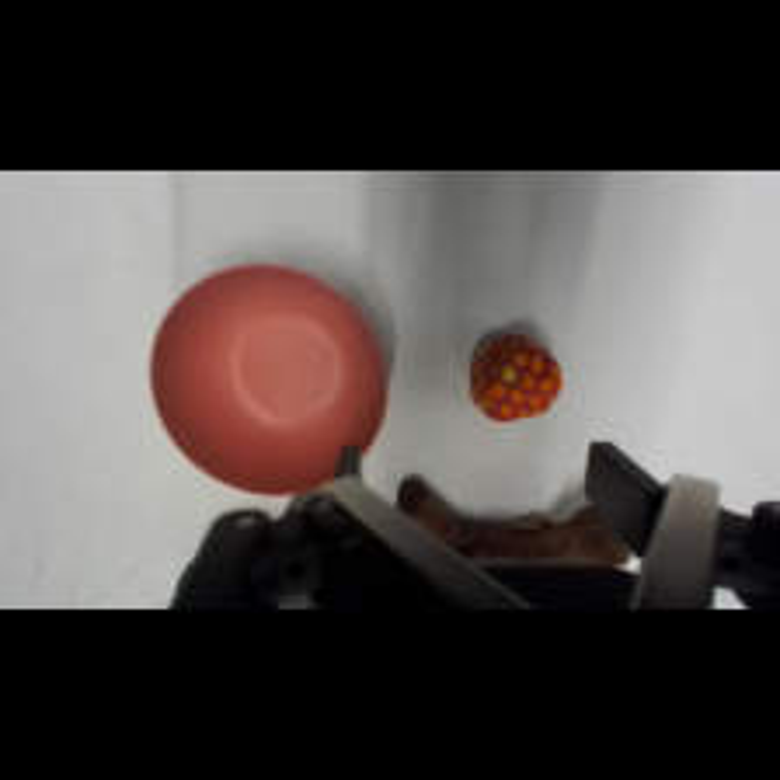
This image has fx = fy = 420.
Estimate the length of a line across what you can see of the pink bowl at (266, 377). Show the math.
Real size ≈ 17.3 cm
Edges: (268, 266), (268, 492)
Size in the image = 492 − 266 = 226 px
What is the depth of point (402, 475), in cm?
38.3
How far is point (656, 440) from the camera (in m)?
0.367
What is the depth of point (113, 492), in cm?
39.7
